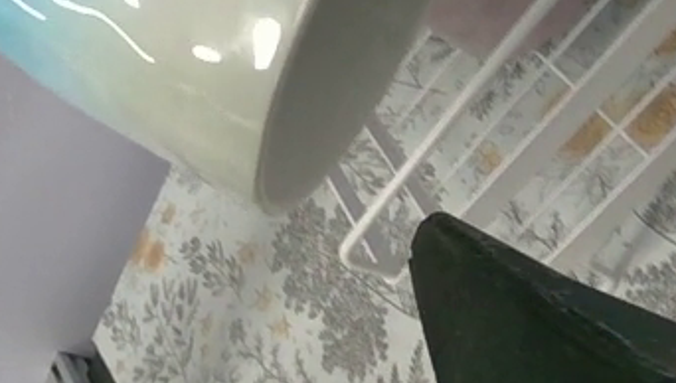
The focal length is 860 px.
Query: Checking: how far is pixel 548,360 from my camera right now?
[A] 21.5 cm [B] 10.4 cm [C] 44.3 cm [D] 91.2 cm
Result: [B] 10.4 cm
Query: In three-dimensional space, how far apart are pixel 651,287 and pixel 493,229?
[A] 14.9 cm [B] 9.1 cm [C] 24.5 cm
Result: [B] 9.1 cm
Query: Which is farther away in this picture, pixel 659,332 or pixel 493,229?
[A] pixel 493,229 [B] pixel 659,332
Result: [A] pixel 493,229
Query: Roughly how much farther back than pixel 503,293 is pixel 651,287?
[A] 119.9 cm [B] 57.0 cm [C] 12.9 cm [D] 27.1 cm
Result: [D] 27.1 cm
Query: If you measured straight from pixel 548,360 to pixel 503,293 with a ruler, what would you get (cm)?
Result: 1.4 cm
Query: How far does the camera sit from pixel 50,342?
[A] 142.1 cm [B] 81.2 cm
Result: [B] 81.2 cm
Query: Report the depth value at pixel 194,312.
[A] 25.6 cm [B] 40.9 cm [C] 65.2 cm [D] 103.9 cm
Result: [C] 65.2 cm
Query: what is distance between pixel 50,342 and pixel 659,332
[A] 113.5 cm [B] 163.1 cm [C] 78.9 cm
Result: [C] 78.9 cm
